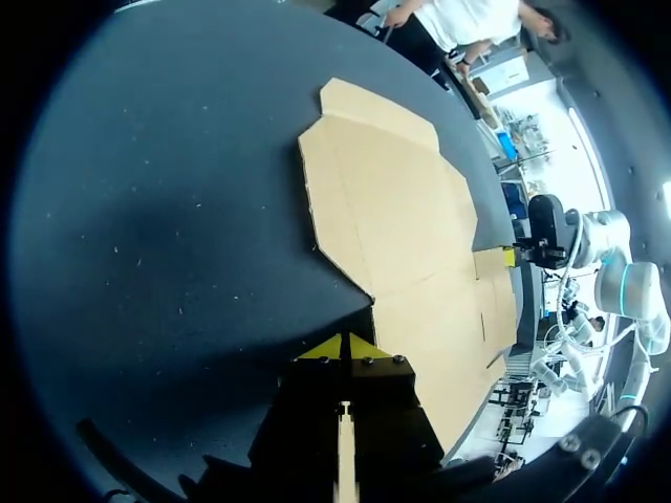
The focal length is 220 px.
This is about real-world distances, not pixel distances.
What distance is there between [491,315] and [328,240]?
0.302 m

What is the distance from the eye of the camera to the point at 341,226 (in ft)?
0.435

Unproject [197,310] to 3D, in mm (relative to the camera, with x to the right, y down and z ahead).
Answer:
(-64, 23, 79)

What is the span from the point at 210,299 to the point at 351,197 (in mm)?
105

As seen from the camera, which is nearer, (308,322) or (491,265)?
(308,322)

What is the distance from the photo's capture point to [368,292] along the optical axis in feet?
0.451

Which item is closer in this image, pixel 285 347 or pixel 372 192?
pixel 285 347

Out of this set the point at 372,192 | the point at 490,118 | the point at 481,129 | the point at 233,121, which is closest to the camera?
the point at 233,121

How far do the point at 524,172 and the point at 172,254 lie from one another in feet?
15.414

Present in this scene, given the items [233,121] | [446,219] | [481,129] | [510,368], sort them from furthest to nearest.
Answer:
[510,368] → [481,129] → [446,219] → [233,121]

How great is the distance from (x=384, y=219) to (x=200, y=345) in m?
0.140

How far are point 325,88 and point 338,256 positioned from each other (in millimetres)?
138

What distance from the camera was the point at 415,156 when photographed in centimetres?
21.0

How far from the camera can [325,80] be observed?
5.94 inches

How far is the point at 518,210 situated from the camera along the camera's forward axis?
294.7cm

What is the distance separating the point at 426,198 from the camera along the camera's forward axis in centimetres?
20.3

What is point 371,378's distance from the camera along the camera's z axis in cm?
6.8

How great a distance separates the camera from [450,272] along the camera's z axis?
0.210m

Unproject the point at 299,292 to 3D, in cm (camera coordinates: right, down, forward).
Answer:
(-2.3, 1.7, 11.1)

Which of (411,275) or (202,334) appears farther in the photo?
(411,275)

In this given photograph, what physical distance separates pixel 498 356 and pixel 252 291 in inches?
14.98

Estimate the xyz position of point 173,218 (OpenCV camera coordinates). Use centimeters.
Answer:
(-7.8, -1.8, 7.7)

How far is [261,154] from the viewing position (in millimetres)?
108
